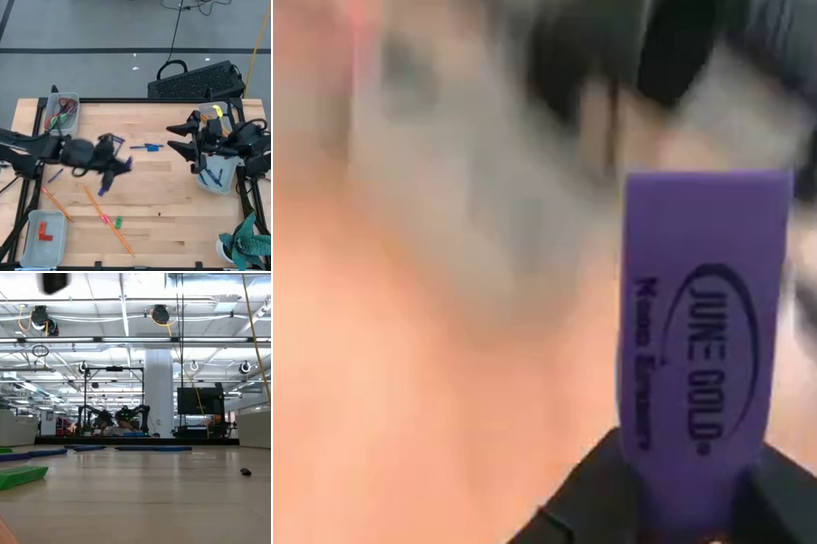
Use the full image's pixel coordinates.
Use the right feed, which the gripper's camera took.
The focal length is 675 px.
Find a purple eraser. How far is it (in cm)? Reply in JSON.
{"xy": [707, 339], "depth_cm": 8.1}
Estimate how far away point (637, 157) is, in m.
0.684
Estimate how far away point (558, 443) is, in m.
0.445
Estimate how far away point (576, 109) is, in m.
0.592
